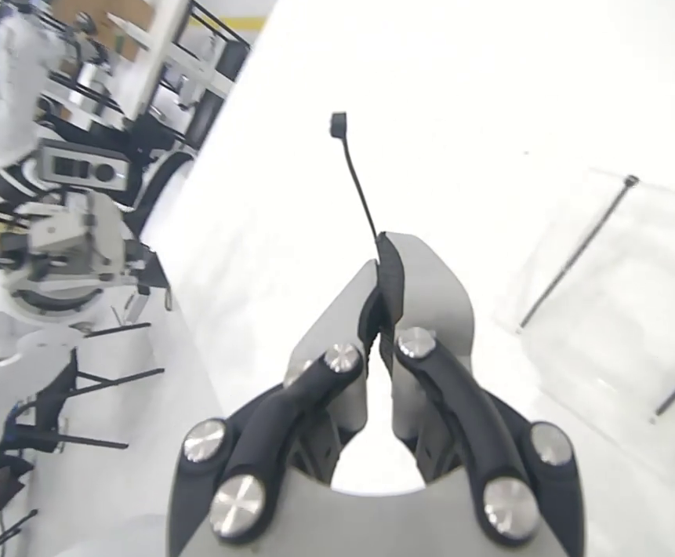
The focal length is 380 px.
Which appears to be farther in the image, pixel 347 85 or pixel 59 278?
pixel 347 85

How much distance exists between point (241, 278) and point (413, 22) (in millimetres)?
338

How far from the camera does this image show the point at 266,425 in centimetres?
6.8

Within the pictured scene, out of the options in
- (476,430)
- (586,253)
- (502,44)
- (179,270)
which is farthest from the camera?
(179,270)

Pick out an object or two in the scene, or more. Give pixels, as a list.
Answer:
- clear tray [664, 371]
- black zip tie [354, 171]

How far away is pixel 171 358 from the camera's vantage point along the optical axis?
215.8 centimetres

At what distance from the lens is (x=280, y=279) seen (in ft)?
1.295

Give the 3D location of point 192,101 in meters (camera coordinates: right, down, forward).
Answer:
(-1.000, -1.288, 2.649)

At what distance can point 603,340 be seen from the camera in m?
0.171

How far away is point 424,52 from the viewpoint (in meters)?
0.312

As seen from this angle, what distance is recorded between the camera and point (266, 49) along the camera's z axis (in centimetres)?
56.4

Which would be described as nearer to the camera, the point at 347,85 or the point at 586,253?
the point at 586,253

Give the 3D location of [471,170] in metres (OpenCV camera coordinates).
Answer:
(0.105, -0.083, 0.251)

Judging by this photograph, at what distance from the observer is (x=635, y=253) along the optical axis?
16.7cm

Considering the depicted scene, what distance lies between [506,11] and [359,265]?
23.7 centimetres

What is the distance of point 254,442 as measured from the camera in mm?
67

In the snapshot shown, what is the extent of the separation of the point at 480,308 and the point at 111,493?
288.5cm

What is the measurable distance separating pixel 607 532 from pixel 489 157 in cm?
22.9
